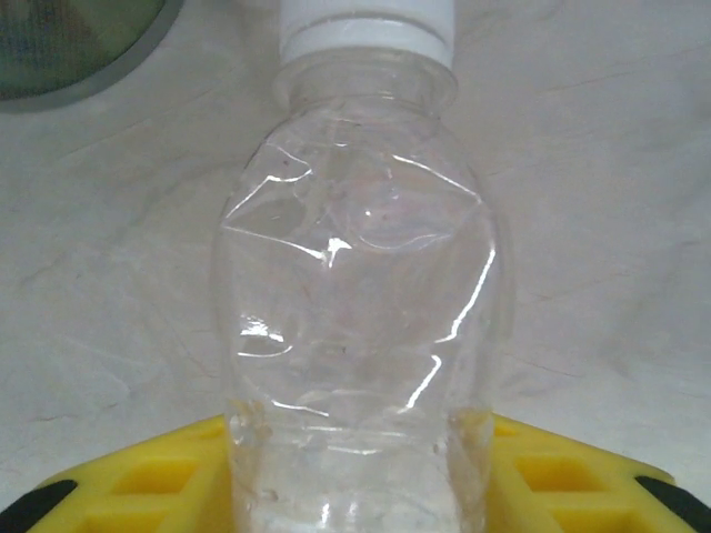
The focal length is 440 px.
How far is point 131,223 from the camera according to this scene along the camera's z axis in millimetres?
259

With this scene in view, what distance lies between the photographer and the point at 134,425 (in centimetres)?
25.0

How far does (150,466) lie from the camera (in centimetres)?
7.0

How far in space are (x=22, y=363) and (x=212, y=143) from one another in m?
0.171

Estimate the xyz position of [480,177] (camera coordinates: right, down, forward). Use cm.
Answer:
(7.9, -5.5, 26.3)

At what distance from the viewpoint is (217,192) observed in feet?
0.855

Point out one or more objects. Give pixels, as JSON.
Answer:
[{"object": "bottle", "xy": [356, 333]}]

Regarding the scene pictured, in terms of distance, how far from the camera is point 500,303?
257 millimetres

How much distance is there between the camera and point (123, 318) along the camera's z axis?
10.03 inches

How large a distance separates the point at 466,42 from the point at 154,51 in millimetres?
193

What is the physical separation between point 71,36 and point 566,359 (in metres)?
0.320

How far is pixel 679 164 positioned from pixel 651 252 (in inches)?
2.27

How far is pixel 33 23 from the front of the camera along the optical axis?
0.653 ft

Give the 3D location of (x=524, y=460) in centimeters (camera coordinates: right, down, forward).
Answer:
(2.8, 3.1, 7.0)

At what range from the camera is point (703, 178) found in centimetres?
26.4
